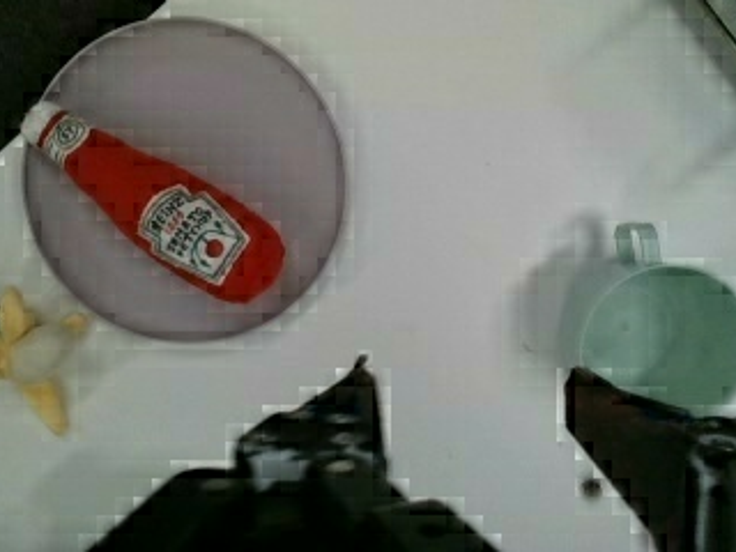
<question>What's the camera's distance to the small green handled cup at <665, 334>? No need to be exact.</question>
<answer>568 mm</answer>
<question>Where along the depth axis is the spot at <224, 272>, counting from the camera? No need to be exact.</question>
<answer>487 mm</answer>
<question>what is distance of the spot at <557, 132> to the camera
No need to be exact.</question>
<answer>566 mm</answer>
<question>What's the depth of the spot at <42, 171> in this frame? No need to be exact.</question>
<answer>513 mm</answer>
